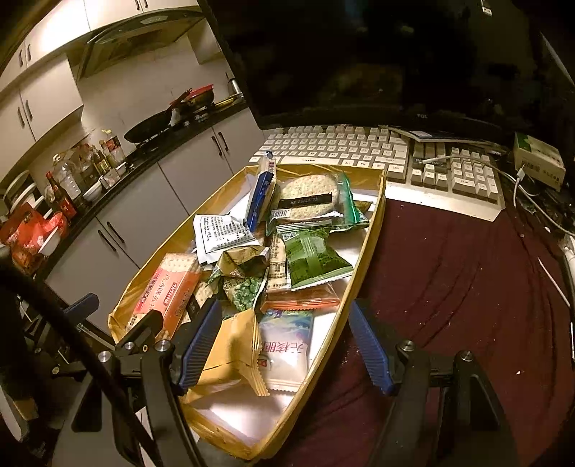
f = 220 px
**Tell me how far into the scene point (213, 333) sits, measured from the camera.
[A] 10 centimeters
[B] 6 centimeters
[C] 2 centimeters
[D] 4 centimeters**
[A] 10 centimeters

**Does the keyboard at (341, 144) lie beyond 50 centimeters of the camera?
[A] Yes
[B] No**
[B] No

**Say the depth of the pea packets at (313, 259).
[A] 34 centimeters
[B] 17 centimeters
[C] 9 centimeters
[D] 5 centimeters**
[B] 17 centimeters

**Compute the depth difference, point (200, 139) minus the maroon tablecloth at (449, 269).
[A] 144 centimeters
[B] 81 centimeters**
[B] 81 centimeters

**Farther one, point (325, 417) or point (396, 226)?
[A] point (325, 417)
[B] point (396, 226)**
[B] point (396, 226)

**How far from the camera would you say point (416, 185) is?
[A] 25 centimeters
[B] 12 centimeters**
[A] 25 centimeters

**how far away is point (146, 236) from the camera in this shot
[A] 42 centimeters
[B] 85 centimeters**
[B] 85 centimeters

**Depth to point (362, 304), please.
[A] 3 centimeters
[B] 6 centimeters
[C] 2 centimeters
[D] 10 centimeters**
[D] 10 centimeters

